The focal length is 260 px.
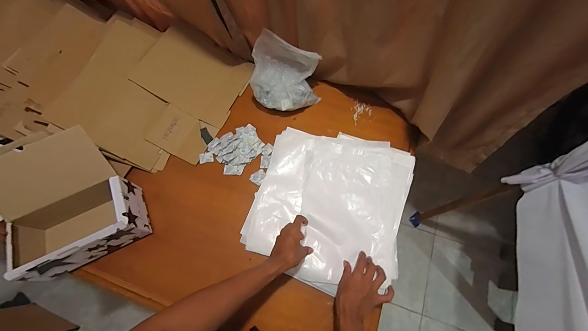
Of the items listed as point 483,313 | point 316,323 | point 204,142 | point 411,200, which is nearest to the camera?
point 316,323

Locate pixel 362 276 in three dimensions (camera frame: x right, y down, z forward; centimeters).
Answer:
(15.0, 24.4, 57.4)

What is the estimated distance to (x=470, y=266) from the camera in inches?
52.97

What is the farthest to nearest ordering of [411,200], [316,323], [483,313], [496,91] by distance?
[411,200], [483,313], [316,323], [496,91]

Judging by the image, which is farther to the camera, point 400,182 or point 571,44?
point 400,182

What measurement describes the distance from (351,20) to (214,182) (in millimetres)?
556

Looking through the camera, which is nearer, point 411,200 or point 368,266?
point 368,266

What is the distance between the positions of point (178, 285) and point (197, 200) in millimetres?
221

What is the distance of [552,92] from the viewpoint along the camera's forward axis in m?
0.525

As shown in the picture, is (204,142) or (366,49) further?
(204,142)

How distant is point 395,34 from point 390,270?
0.546 metres

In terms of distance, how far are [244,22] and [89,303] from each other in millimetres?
1539

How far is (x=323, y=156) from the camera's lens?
2.441 ft

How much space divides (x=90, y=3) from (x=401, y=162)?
3.992 feet

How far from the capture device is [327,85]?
0.867 m

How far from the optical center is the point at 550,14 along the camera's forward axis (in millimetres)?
412

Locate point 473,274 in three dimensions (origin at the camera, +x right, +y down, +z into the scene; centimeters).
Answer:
(91.6, 55.7, 133.5)

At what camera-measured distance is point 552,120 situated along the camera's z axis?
1.426 meters

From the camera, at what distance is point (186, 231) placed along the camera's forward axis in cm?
71.6

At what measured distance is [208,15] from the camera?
2.574 feet

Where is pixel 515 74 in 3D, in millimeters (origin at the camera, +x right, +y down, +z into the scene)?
(452, -186, 533)

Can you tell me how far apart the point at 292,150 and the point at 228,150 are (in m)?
0.193

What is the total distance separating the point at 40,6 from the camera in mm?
928
